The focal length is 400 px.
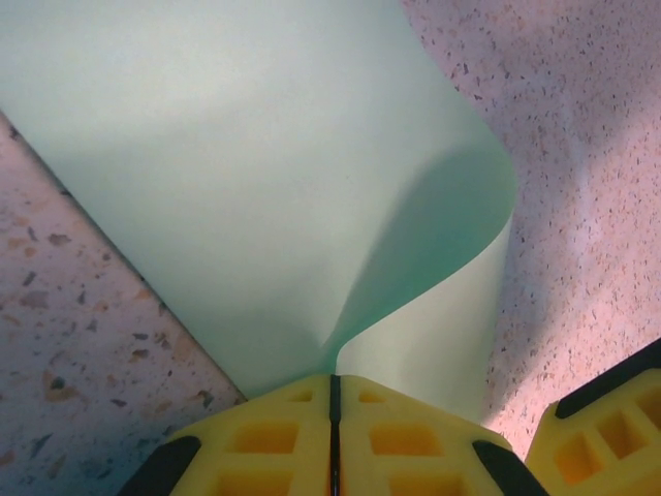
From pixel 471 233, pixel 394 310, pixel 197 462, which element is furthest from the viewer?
pixel 471 233

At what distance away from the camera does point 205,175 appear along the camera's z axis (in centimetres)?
7.8

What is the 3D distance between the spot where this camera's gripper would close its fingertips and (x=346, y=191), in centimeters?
4.8

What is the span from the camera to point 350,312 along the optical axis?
0.101 m

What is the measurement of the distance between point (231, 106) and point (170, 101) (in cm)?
1.2

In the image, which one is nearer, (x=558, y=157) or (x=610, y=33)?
(x=558, y=157)

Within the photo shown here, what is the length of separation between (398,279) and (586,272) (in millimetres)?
121

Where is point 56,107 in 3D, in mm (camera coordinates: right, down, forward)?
(-44, -23, 64)

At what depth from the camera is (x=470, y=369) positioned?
0.131 m

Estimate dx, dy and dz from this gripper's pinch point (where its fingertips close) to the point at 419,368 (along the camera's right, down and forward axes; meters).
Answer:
(0.025, 0.001, 0.023)

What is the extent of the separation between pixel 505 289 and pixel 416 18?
9.3cm

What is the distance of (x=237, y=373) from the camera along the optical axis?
3.27 inches

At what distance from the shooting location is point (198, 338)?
7.9 centimetres

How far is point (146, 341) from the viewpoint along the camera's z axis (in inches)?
2.87

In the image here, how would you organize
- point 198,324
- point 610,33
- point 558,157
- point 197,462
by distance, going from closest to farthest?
point 197,462, point 198,324, point 558,157, point 610,33

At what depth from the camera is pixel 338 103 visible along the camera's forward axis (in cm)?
9.7

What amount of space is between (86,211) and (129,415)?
3.7 cm

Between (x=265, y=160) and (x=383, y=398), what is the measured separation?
5.4 centimetres

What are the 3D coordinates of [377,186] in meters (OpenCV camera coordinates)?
(0.012, -0.016, 0.105)

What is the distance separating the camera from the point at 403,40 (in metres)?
0.110

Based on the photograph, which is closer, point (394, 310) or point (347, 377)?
point (347, 377)

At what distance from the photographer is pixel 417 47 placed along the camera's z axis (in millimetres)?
114

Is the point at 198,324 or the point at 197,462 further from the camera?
the point at 198,324

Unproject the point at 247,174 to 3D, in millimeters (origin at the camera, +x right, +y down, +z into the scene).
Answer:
(-17, -15, 84)

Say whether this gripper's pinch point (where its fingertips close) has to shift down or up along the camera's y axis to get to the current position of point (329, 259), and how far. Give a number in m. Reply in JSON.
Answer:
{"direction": "up", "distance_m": 0.031}

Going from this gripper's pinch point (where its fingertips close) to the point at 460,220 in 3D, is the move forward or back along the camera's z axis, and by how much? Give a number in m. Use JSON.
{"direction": "forward", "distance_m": 0.033}

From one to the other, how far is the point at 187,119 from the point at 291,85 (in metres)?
0.026
